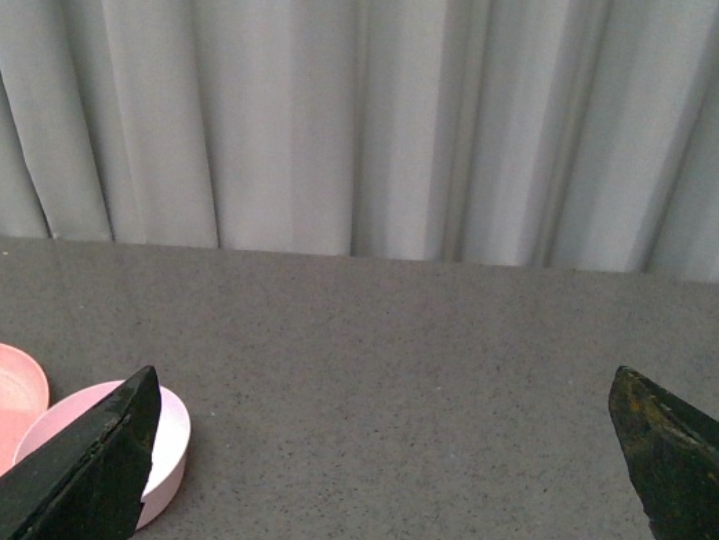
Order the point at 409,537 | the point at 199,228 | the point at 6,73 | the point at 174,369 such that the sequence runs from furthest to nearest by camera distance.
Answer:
the point at 199,228 > the point at 6,73 > the point at 174,369 > the point at 409,537

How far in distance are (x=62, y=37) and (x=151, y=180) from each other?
7.17 inches

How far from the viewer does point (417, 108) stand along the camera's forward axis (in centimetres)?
62.7

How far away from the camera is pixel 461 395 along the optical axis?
1.680 feet

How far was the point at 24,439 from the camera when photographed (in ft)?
1.251

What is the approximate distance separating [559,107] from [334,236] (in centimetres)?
30.7

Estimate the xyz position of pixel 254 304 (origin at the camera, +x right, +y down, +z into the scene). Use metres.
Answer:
(-0.118, 0.039, 0.614)

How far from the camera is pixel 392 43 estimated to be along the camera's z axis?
0.599 meters

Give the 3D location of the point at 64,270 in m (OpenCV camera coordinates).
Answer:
(-0.367, 0.000, 0.661)

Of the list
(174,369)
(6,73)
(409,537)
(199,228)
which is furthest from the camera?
(199,228)

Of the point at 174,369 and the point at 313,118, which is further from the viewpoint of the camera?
the point at 313,118

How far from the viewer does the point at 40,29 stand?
0.561 metres

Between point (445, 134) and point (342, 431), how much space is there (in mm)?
363

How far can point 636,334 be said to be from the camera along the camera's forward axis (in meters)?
0.604

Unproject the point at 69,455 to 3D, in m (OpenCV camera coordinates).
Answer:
(-0.040, 0.025, 0.073)

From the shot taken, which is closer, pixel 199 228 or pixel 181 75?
pixel 181 75

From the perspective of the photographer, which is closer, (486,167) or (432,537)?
(432,537)

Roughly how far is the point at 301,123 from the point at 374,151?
3.92 inches

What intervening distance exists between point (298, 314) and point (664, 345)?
0.387 metres

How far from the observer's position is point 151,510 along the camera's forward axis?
373 millimetres

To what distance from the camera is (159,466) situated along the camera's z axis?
41.4 cm

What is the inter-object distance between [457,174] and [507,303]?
0.569 ft

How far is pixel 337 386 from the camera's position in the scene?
0.514 m
